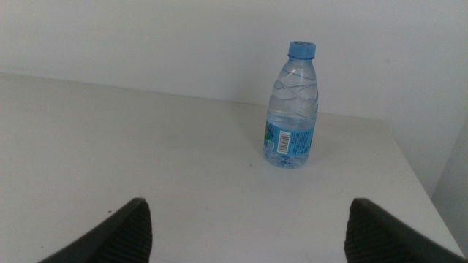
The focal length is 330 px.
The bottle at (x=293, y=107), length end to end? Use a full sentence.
In real life, the bottle at (x=293, y=107) is about 173 mm long.
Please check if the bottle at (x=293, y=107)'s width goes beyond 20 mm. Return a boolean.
True
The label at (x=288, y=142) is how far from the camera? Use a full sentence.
The distance from the camera to the label at (x=288, y=142) comes out to 440 mm.
